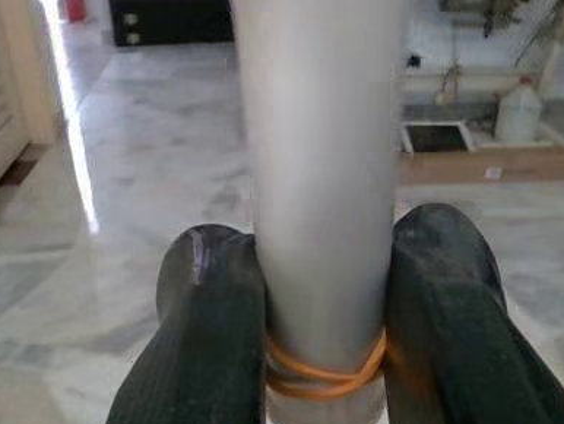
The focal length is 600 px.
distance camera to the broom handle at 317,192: 7.7 centimeters
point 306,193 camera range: 7.7 centimeters
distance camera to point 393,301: 9.0 centimeters
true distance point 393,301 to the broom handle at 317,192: 2.4 centimeters
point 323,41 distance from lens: 6.7 centimeters
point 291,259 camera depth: 8.2 centimeters
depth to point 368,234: 8.2 centimeters
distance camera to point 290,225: 8.0 centimeters
